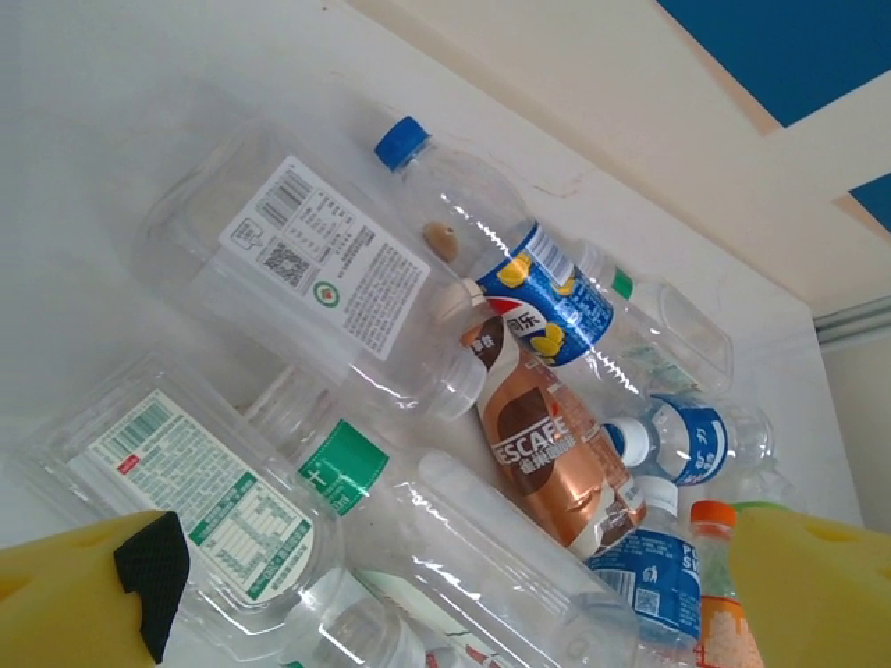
1. Quick one: tapping the blue-capped bottle seen at (536, 298) to move it nearer the green-and-white label seen at (183, 487). left or right side, as seen in the image?
right
2. Scanning the photo from the right edge inward, does the blue-capped bottle seen at (536, 298) show up earlier than the flat white-labelled bottle seen at (327, 279)?
yes
3. Measuring how far the flat white-labelled bottle seen at (327, 279) is from the brown-labelled bottle seen at (536, 461), with the tape's end hooked on the flat white-labelled bottle seen at (327, 279), which way does the tape run across the photo: left or right?
right
4. Would a student be correct in claiming the camera is closer to the green-and-white label seen at (183, 487) than to the blue-capped bottle seen at (536, 298)?
yes
5. To tow the green-and-white label seen at (183, 487) toward the nearer side edge of the picture, do you pull it right?
no
6. Would it be incorrect to say the brown-labelled bottle seen at (536, 461) sits farther from the lens than the green-and-white label seen at (183, 487)?
no
